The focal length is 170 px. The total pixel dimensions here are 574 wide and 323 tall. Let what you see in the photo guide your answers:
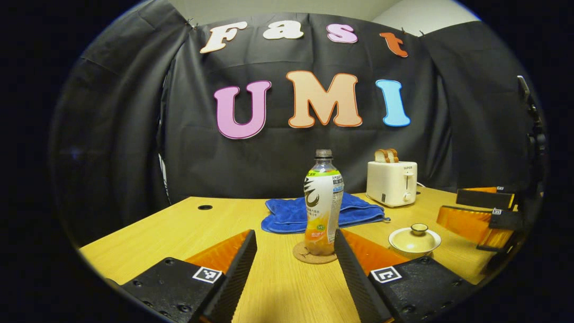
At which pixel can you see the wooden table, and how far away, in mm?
(180, 230), 289 mm

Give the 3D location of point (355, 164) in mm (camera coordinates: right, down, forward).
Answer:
(268, 14, 626)

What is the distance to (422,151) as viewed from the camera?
60.0cm

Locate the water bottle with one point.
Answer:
(323, 203)

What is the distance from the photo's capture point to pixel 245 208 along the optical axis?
465mm

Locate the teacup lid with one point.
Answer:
[417, 232]

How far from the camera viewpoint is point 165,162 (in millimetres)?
559

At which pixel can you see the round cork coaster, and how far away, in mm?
(313, 254), 210 mm

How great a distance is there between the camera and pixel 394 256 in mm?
78

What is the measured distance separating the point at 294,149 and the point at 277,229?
37.7 centimetres

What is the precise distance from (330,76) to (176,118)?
2.164ft

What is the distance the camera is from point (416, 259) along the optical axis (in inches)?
2.31

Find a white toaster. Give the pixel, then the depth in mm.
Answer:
[392, 183], 388 mm

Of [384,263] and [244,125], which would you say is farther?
[244,125]

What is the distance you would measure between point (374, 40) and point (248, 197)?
1081 millimetres

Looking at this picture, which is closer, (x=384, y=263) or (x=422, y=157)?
(x=384, y=263)

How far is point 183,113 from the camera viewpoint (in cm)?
56.4

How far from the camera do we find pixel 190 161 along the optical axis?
58.1 cm

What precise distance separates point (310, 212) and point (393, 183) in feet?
1.027

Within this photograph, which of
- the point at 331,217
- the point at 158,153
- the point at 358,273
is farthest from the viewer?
the point at 158,153

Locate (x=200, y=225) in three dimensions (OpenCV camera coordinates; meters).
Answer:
(-0.197, 0.166, 0.326)

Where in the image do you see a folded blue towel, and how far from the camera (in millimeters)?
(291, 216), 343 millimeters

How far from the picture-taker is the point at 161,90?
0.529 m
